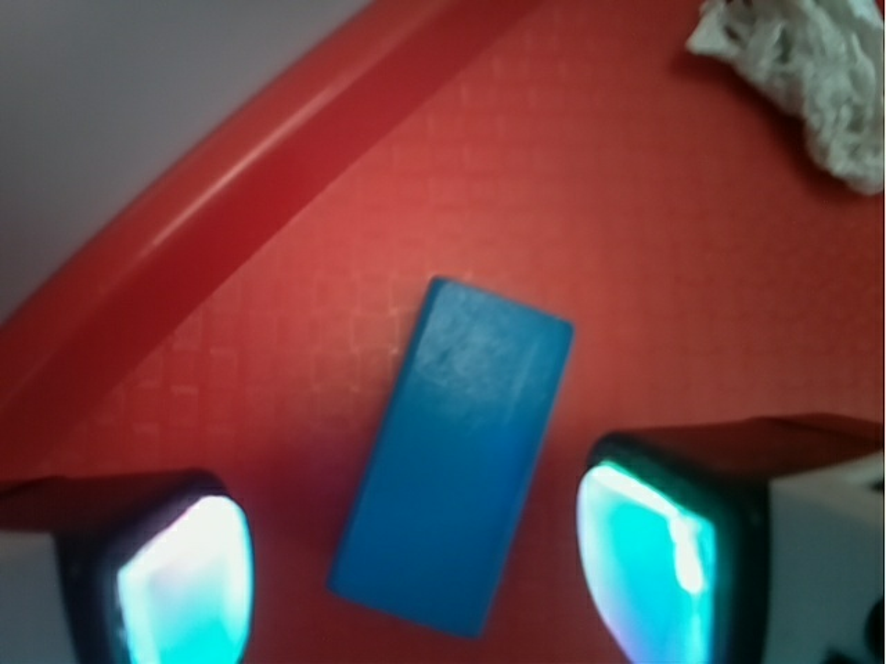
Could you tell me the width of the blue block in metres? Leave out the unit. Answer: 0.029
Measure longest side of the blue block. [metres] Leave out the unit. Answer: 0.061
